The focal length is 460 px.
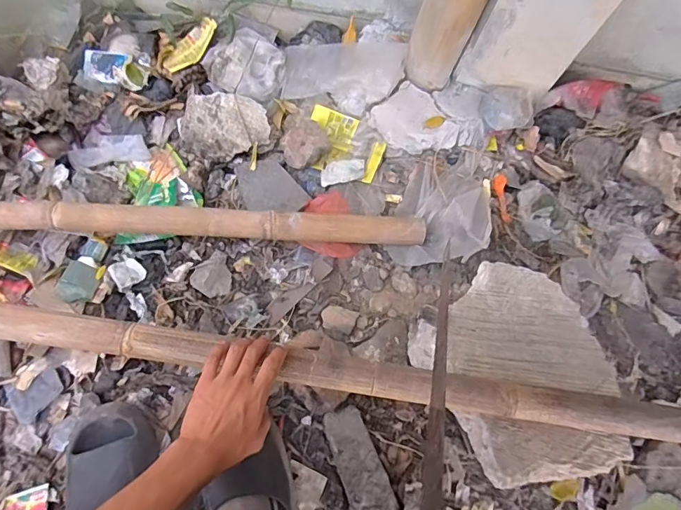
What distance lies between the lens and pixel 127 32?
33.57 inches

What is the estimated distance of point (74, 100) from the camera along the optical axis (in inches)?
30.29

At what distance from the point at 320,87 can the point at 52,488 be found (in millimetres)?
770

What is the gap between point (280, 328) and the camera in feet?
2.374

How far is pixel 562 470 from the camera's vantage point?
2.061 ft

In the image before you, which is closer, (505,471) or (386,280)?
(505,471)

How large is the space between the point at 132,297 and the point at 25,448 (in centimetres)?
25.2

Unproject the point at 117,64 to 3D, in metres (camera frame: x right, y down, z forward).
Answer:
(-0.415, -0.354, 0.826)

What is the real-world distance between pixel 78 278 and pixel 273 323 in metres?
0.312

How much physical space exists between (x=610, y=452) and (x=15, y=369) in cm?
84.2

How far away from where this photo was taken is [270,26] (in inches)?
34.68

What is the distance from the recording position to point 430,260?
0.769m

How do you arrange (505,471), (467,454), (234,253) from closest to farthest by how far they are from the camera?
(505,471) < (467,454) < (234,253)

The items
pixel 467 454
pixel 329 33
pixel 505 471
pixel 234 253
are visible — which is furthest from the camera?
pixel 329 33

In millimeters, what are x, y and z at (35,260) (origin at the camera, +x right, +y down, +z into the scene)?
(-494, 8, 710)

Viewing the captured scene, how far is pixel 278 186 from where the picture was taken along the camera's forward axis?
0.803 metres

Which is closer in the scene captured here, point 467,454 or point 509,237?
point 467,454

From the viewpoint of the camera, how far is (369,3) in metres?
0.828

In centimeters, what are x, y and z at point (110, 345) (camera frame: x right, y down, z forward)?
(-29.6, 11.7, 57.2)

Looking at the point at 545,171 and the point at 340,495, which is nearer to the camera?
the point at 340,495

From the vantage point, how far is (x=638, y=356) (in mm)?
770

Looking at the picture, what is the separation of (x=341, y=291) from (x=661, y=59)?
0.687 metres

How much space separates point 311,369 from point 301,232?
0.778ft
